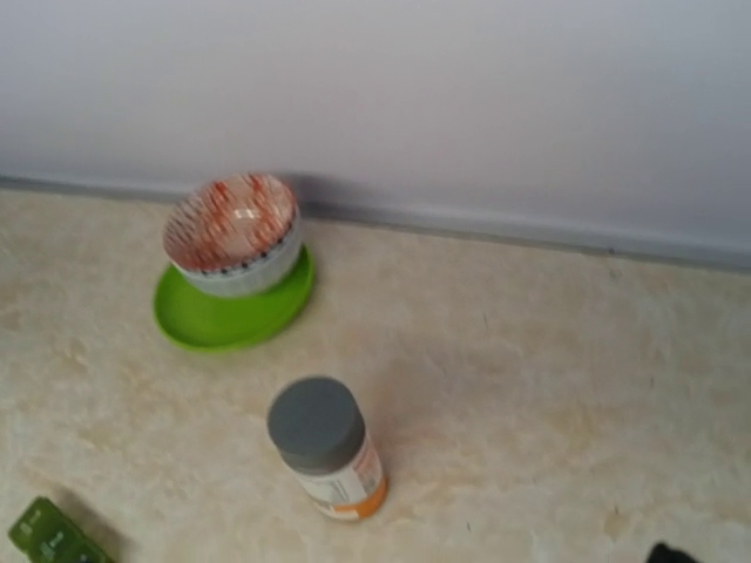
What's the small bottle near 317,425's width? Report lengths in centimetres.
About 4.6cm across.
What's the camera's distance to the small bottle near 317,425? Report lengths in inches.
Depth: 12.6in.
